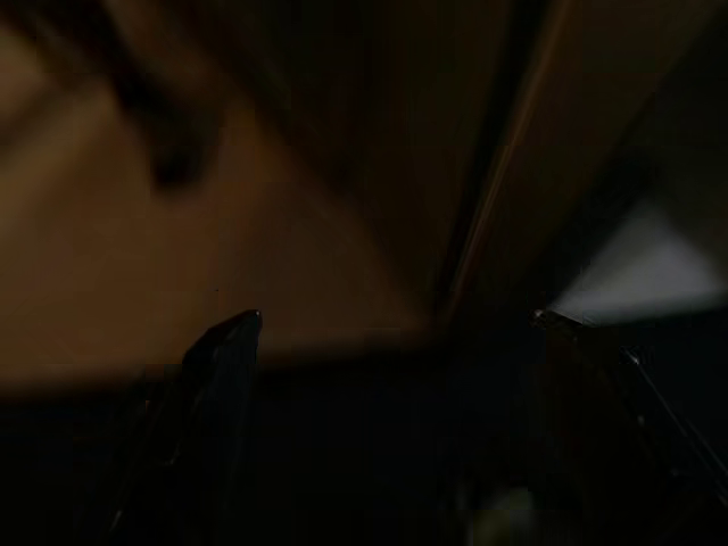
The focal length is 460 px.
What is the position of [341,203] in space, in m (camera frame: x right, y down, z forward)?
(-0.045, -0.128, 0.817)

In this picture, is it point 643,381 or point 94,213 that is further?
point 94,213

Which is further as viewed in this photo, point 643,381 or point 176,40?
point 176,40

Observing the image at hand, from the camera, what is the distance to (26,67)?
2.720 feet

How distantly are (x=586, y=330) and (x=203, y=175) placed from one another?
86.0 cm

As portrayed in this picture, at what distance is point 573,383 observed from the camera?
3.39 inches

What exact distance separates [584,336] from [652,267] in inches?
35.20

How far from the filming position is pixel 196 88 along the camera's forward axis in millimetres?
861

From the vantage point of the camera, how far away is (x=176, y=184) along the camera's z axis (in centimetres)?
84.2

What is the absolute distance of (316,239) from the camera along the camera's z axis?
0.81 metres

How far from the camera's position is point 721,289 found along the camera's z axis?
33.04 inches

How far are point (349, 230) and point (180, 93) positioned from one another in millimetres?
416

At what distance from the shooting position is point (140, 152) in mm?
871

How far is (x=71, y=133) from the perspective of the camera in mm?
891

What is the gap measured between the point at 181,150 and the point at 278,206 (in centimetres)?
23.6

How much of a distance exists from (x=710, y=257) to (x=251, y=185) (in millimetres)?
869

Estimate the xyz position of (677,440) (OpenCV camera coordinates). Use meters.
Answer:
(0.044, 0.024, 0.063)

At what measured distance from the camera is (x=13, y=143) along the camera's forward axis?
816 millimetres

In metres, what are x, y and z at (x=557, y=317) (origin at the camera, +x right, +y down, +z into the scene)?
(0.040, 0.009, 0.093)

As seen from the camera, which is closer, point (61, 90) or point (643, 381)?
point (643, 381)

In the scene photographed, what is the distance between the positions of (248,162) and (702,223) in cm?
85.3
